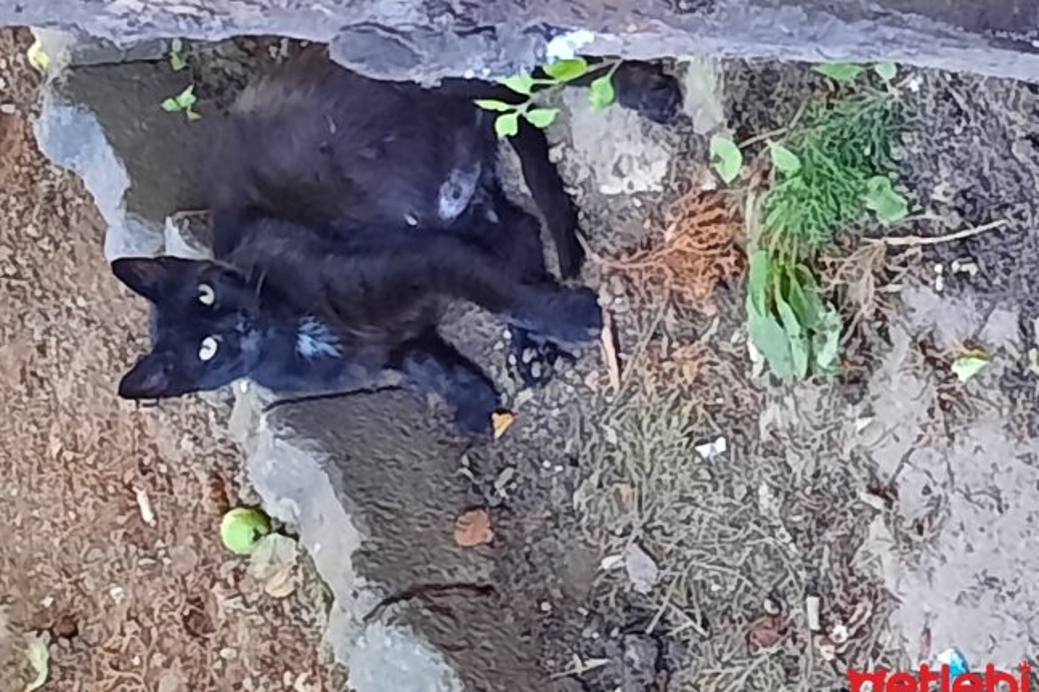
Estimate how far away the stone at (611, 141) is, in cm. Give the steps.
Edges: (571, 146), (672, 147)
Real size: about 17.7 cm
Apparent size = sqrt((672 - 571)^2 + (147 - 146)^2) = 101 px
Focal length: about 1620 px
Distance from the camera = focal length * real size / apparent size = 1620 * 17.7 / 101 = 283.9 cm
